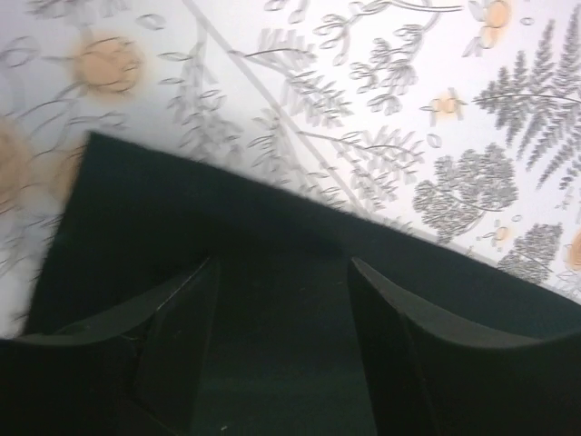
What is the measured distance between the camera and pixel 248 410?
7.16 inches

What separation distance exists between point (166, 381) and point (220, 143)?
0.276ft

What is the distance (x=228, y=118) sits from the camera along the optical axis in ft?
0.438

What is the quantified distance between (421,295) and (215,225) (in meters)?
0.128

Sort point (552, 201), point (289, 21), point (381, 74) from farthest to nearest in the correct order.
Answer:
point (552, 201) > point (381, 74) > point (289, 21)

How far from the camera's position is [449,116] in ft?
0.553

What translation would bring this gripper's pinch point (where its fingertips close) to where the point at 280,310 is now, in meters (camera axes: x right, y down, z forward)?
(0.000, 0.024, 0.021)

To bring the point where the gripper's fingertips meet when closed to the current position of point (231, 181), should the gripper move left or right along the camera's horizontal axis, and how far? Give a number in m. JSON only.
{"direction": "left", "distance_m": 0.019}

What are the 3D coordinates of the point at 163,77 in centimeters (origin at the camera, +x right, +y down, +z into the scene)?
(-4.1, -4.9, 12.1)

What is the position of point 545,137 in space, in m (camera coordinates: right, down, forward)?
(0.147, -0.047, 0.197)

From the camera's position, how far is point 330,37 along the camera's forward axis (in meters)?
0.136

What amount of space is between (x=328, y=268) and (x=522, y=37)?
143mm

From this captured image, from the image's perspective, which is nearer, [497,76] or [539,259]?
[497,76]

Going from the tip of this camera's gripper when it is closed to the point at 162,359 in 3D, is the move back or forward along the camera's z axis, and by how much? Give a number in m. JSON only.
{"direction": "back", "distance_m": 0.060}

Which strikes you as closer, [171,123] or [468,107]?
[171,123]

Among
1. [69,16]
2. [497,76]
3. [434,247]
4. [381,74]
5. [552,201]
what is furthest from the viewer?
[552,201]

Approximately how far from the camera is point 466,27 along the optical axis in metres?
0.154

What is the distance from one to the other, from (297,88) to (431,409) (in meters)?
0.115

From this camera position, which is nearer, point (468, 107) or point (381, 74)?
point (381, 74)

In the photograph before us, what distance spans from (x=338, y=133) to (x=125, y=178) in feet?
0.283

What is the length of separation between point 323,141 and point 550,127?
140mm

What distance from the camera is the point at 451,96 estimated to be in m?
0.165

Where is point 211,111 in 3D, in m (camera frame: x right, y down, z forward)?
(-0.026, -0.040, 0.130)

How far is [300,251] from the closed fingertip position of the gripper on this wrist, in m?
0.018

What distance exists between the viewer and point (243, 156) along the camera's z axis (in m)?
0.141

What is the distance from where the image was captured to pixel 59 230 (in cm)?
12.7

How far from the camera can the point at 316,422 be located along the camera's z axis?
203 mm
